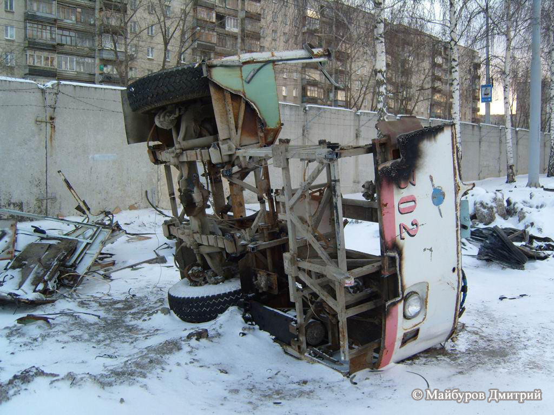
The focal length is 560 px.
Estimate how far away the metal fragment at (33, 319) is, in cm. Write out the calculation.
Opposite edges: (16, 320), (50, 319)
Actual span ≈ 32.9 cm
Span in pixels = √((50 - 16)² + (320 - 319)²) = 34 px
Distance = focal length · actual span / span in pixels = 560 · 32.9 / 34 = 541.9 cm
